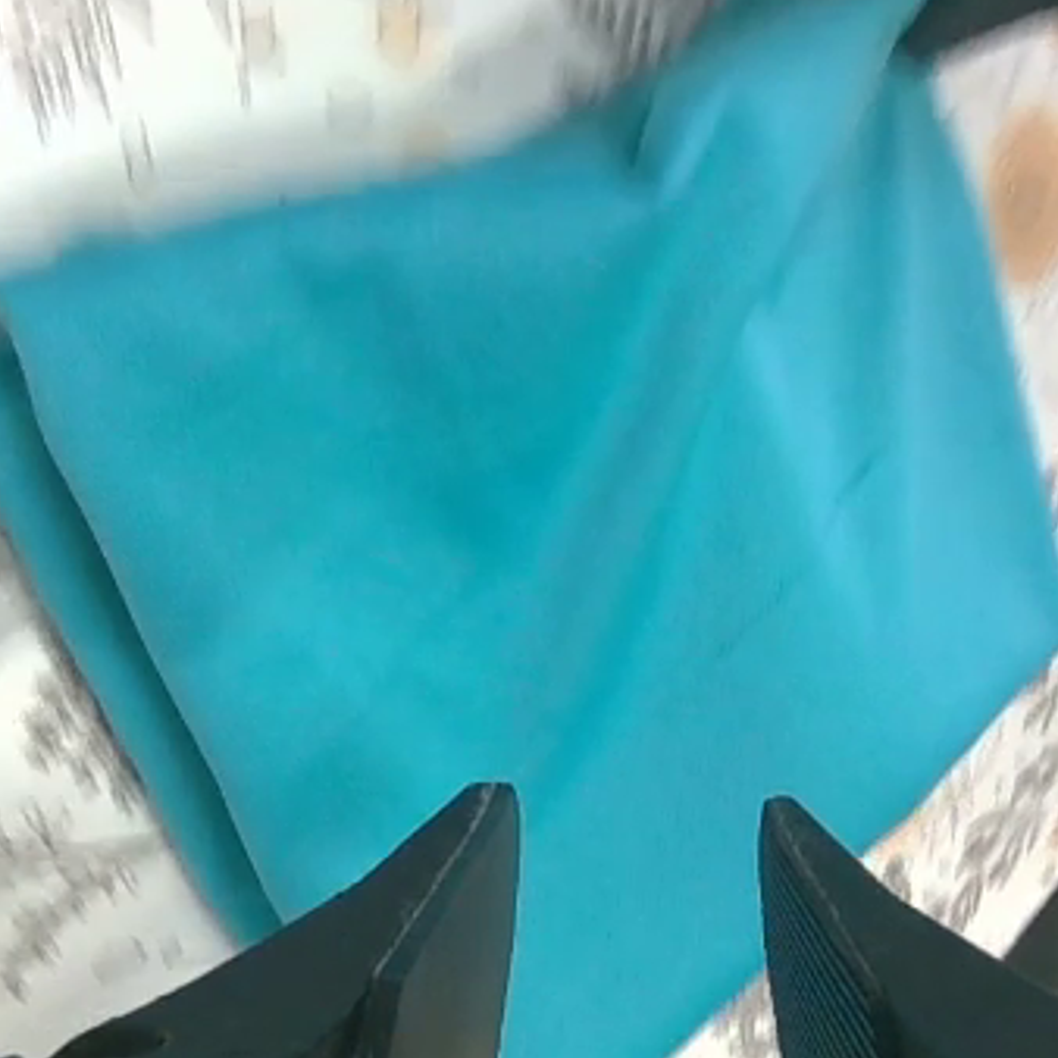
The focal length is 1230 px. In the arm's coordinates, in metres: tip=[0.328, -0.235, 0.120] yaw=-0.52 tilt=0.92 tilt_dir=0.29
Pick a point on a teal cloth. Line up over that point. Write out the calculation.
Teal cloth: at (590, 467)
Going straight down, the gripper lands at: (308, 679)
Offset right in the image ≈ 0.054 m
Offset up in the image ≈ 0.033 m
Image right, in the arm's axes = (cos(yaw), sin(yaw)) = (cos(-0.52), sin(-0.52)) = (0.868, -0.497)
Image up, in the arm's axes = (-sin(yaw), cos(yaw)) = (0.497, 0.868)
Move = offset right × image right + offset up × image up = 0.054 × (0.868, -0.497) + 0.033 × (0.497, 0.868) = (0.063, 0.002) m
Target = tip + move = (0.328, -0.235) + (0.063, 0.002) = (0.391, -0.233) m
Distance to move = √(0.063² + 0.002²) = 0.063 m
Already lined up (within 0.02 m)? 0.063 ≥ 0.02, so no
